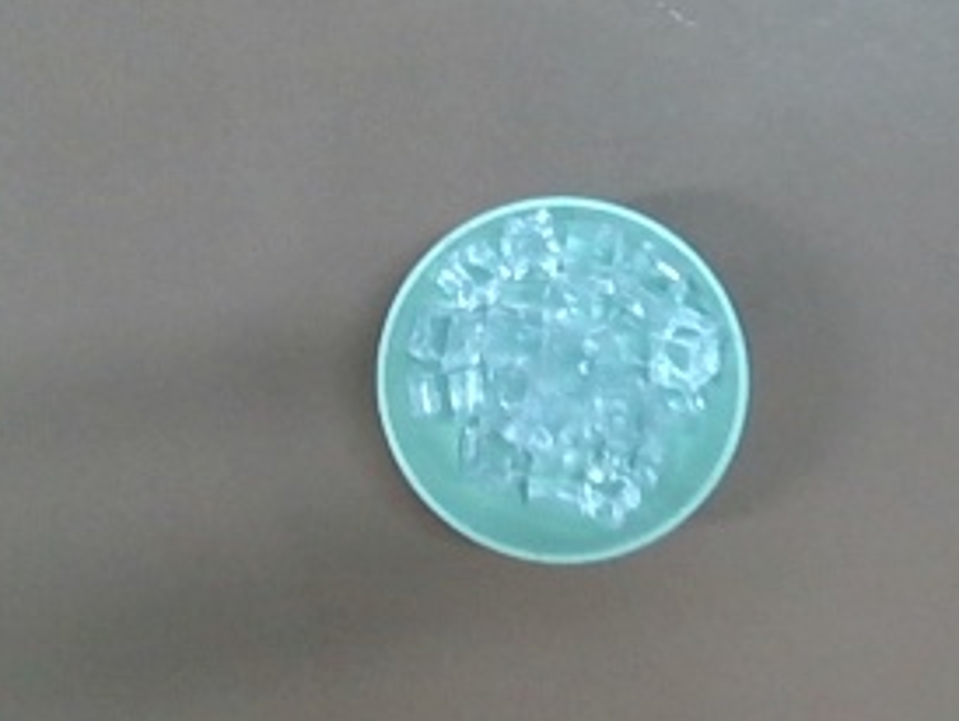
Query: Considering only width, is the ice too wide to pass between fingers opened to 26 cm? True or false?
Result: false
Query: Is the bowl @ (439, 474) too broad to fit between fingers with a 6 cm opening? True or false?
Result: true
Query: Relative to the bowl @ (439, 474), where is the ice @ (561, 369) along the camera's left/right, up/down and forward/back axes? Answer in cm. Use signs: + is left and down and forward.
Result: (-4.5, -3.9, 0.3)
